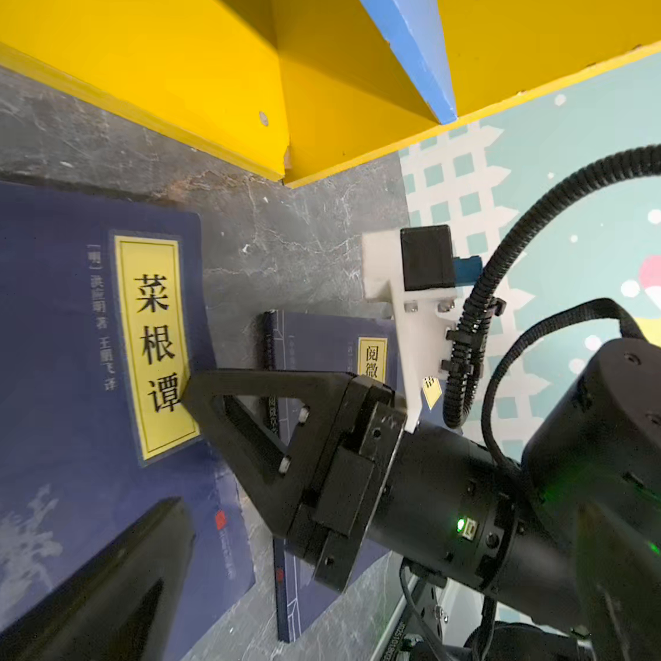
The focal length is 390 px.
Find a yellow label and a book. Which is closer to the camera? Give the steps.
Yellow label: pixel (147, 257), depth: about 18.8 cm
Book: pixel (3, 428), depth: about 13.3 cm
Comparison: 13.3 < 18.8
Closer to the camera: book
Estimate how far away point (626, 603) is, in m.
0.075
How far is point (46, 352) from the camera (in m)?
0.147
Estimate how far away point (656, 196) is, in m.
0.516
